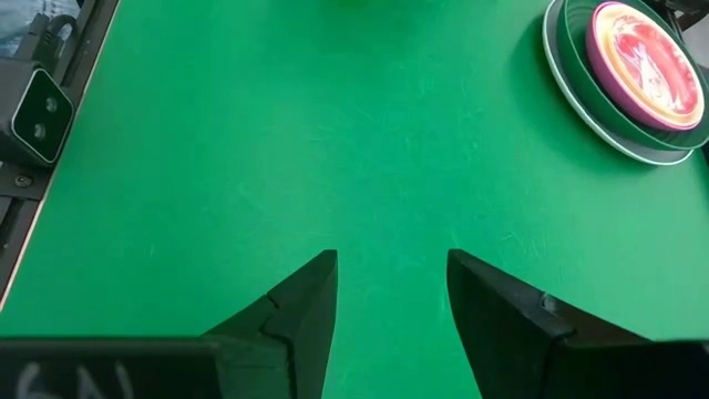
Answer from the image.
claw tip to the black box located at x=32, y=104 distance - 0.208 meters.
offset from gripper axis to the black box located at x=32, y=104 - 0.181 meters to the left, then 0.037 meters up.
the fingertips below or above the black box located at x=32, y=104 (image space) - Below.
